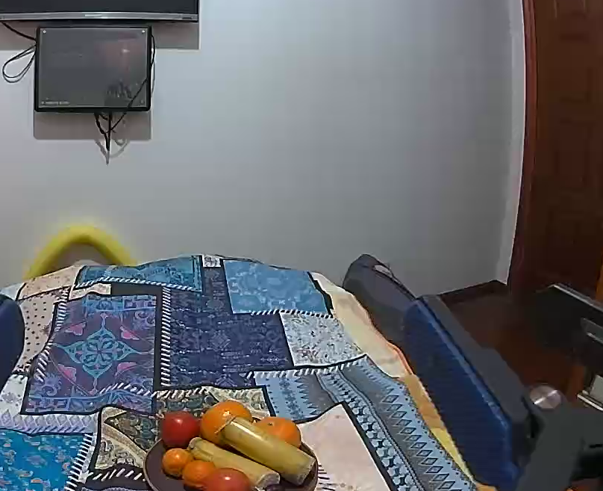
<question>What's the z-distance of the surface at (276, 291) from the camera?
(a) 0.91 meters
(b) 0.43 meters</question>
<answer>a</answer>
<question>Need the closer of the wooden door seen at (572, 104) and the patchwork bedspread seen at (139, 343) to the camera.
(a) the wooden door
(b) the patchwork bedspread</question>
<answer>b</answer>
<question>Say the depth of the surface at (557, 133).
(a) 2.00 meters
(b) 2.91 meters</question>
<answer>a</answer>
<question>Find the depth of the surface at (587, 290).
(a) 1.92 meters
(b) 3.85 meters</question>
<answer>a</answer>
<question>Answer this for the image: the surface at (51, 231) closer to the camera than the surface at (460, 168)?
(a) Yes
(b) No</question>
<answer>a</answer>
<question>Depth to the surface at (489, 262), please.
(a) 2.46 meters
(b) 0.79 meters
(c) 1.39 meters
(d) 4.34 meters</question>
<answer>a</answer>
